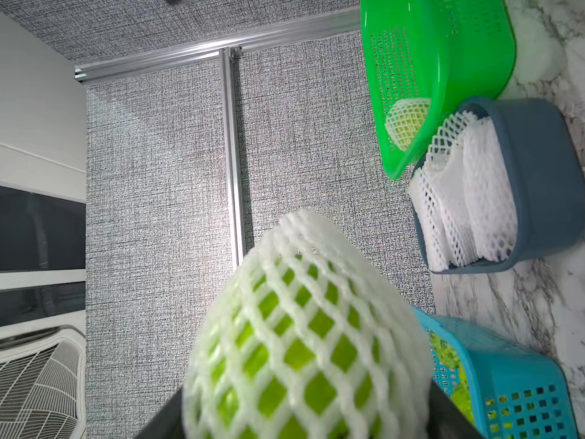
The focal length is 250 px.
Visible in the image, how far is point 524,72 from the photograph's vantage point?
9.34 inches

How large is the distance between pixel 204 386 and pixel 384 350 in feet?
0.149

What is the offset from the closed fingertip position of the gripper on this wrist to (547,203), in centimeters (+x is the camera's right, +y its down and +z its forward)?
(19.7, -6.4, 8.9)

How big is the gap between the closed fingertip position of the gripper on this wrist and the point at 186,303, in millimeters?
661

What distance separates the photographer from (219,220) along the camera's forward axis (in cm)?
68.6

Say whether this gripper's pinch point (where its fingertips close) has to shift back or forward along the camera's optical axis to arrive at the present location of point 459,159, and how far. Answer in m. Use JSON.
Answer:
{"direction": "forward", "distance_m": 0.145}

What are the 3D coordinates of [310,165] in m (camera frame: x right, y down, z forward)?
(0.053, -0.138, 0.676)

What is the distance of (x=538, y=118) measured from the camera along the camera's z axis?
7.80 inches

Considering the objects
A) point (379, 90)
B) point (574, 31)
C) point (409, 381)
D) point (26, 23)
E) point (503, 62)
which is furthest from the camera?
point (26, 23)

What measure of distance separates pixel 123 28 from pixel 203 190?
0.441 metres

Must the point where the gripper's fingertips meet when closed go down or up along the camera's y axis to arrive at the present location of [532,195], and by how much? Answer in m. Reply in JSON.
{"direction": "up", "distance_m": 0.070}

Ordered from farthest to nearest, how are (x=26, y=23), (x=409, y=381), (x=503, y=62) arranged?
(x=26, y=23) > (x=503, y=62) > (x=409, y=381)

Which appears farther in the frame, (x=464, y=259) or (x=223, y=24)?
(x=223, y=24)

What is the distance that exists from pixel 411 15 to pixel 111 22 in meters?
0.725

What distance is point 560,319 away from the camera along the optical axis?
22.3 cm

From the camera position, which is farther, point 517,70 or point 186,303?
point 186,303

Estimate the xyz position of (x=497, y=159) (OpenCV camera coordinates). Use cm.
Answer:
(18.3, -5.0, 21.0)

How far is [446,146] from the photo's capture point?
246 millimetres

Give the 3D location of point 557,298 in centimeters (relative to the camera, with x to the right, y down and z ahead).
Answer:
(25.9, 7.2, 22.4)

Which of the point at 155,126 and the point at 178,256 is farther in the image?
the point at 155,126

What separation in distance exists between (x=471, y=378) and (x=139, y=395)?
77.4 centimetres

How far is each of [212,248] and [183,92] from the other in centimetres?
44.7

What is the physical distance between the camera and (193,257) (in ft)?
2.242

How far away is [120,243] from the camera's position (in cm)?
72.0

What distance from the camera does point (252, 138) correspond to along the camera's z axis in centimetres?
71.3

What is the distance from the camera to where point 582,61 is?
184 mm

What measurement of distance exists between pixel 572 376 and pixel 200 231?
2.327ft
